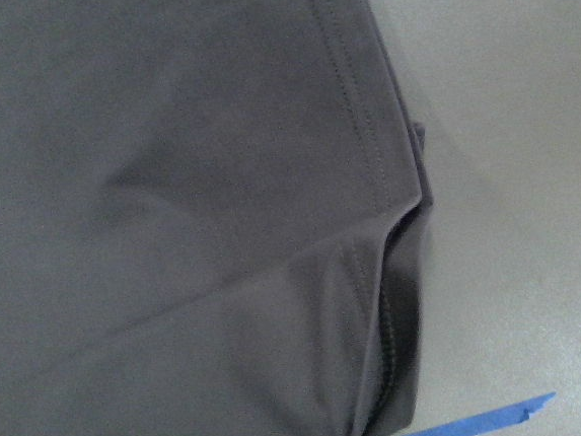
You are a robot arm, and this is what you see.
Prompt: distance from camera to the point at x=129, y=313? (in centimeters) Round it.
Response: 23 cm

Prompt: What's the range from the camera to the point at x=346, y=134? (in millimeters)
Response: 211 mm

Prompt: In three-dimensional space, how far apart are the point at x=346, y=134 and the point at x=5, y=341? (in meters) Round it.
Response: 0.20 m

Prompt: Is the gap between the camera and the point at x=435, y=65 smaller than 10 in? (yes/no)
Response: Yes

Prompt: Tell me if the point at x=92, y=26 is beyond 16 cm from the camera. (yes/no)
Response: Yes

